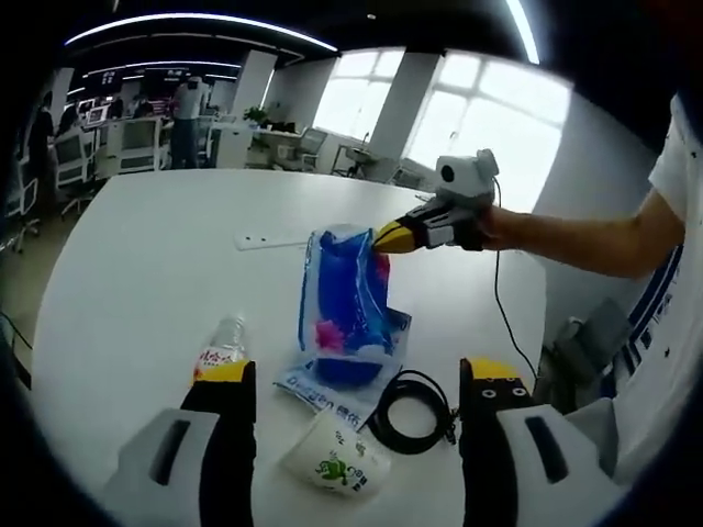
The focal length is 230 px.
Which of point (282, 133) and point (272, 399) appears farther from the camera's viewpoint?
point (282, 133)

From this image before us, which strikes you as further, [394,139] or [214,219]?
[394,139]

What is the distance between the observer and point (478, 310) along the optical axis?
0.50m

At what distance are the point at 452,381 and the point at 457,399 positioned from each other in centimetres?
3.3

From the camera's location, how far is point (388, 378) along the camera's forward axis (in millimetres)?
267

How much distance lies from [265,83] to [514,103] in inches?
212.43

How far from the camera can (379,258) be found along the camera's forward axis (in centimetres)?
27.3

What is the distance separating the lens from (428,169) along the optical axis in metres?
2.53

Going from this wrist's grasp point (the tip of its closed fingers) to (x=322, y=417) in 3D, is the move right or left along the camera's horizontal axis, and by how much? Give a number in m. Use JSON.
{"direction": "left", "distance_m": 0.027}

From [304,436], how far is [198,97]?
2752 mm

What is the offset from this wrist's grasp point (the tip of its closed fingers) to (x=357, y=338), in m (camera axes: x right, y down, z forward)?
(0.002, 0.024, 0.088)

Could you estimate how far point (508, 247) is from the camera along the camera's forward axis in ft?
0.96

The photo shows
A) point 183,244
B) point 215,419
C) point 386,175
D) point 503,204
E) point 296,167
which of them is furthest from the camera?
point 296,167

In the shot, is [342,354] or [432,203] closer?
[342,354]

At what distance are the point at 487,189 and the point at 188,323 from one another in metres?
0.42

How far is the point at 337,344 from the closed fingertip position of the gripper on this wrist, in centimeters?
9.2

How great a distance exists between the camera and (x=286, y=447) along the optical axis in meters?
0.17

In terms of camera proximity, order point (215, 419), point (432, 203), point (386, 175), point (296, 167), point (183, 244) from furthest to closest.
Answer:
1. point (296, 167)
2. point (386, 175)
3. point (183, 244)
4. point (432, 203)
5. point (215, 419)

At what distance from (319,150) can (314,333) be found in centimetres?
308.9

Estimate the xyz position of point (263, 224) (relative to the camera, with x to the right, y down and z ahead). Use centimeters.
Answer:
(-22.4, -8.6, 50.9)

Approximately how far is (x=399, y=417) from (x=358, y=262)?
0.19 m

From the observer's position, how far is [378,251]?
27.2 centimetres

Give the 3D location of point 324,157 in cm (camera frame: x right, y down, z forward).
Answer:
(-50.2, -155.9, 322.1)

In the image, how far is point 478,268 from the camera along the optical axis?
745mm

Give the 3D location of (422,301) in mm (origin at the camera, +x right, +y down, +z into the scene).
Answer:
(133, 83, 461)

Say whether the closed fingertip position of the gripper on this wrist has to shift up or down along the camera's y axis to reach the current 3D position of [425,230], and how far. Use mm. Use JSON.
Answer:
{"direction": "up", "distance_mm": 87}

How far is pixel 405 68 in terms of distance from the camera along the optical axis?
236.6 cm
